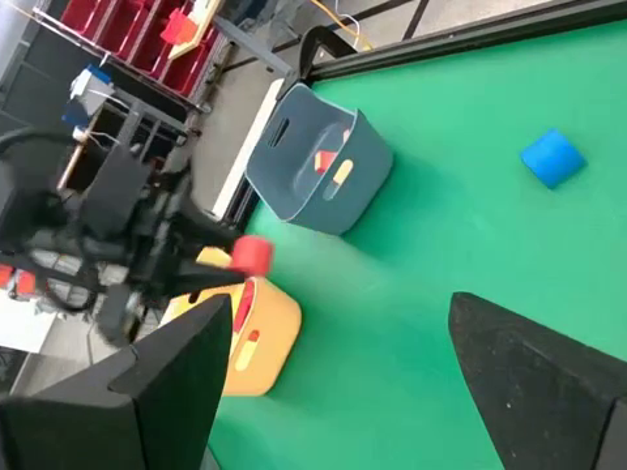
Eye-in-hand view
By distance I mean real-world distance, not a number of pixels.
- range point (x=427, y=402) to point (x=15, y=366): 4.6 meters.
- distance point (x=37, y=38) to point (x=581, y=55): 4.2 meters.
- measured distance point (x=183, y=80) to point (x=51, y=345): 2.8 meters.
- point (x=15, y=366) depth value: 3.7 meters.
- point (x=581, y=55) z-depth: 0.3 meters.
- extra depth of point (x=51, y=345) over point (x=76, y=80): 0.5 meters.
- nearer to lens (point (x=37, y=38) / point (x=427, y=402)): Point (x=427, y=402).
